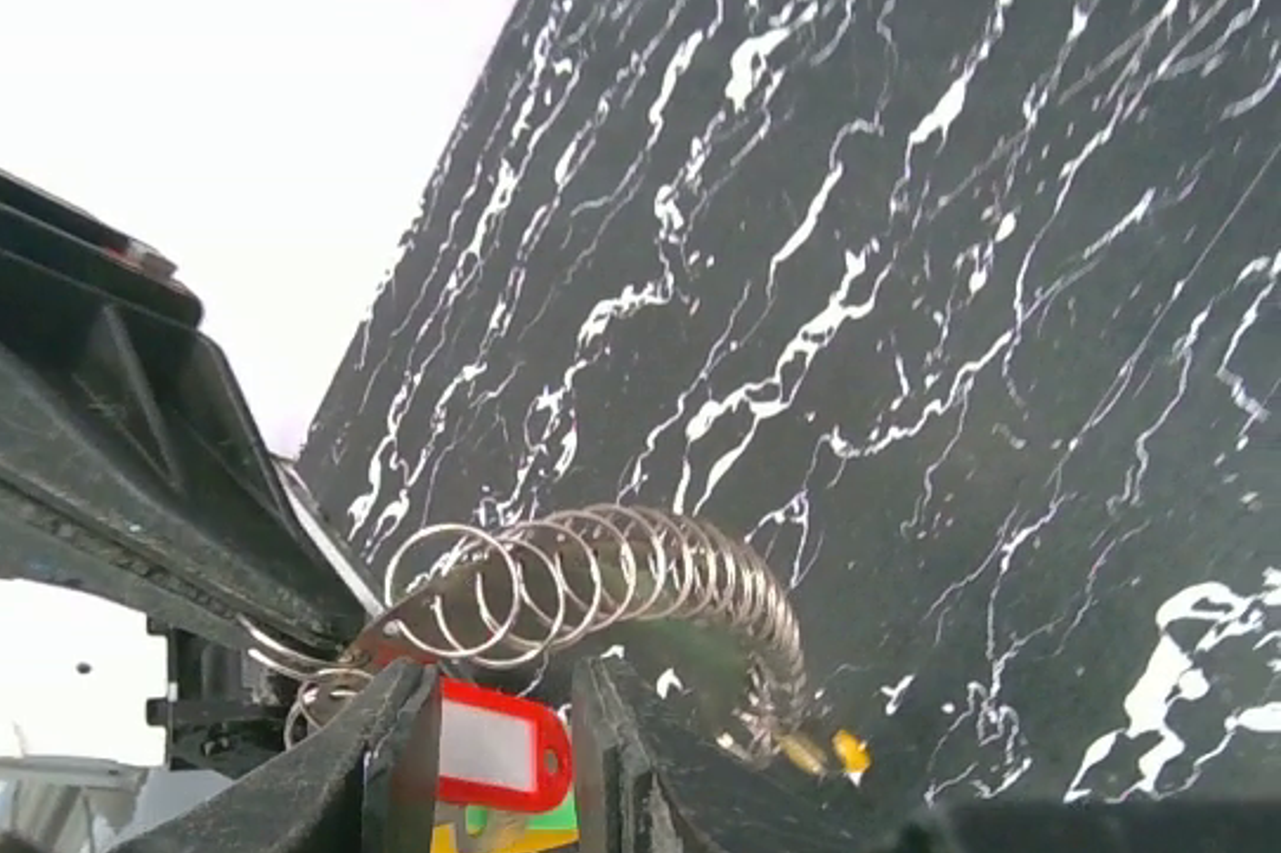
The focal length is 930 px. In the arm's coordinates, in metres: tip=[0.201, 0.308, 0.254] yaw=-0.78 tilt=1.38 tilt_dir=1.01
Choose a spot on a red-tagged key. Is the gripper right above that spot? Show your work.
Red-tagged key: at (506, 747)
Spot straight below the gripper: (1027, 799)
Gap right in the image ≈ -0.016 m
Gap up in the image ≈ -0.009 m (measured parallel to the ground, though from here the point appears above the landing spot)
Image right, in the arm's axes = (cos(yaw), sin(yaw)) = (cos(-0.78), sin(-0.78)) = (0.711, -0.703)
Image up, in the arm's axes = (-sin(yaw), cos(yaw)) = (0.703, 0.711)
Move = gap right · image right + gap up · image up = -0.016 · (0.711, -0.703) + (-0.009) · (0.703, 0.711) = (-0.018, 0.005) m
Target = tip + move = (0.201, 0.308) + (-0.018, 0.005) = (0.183, 0.313) m
Length of the move = √((-0.018)² + 0.005²) = 0.019 m
Lined up (within 0.02 m)? 0.019 < 0.02, so yes
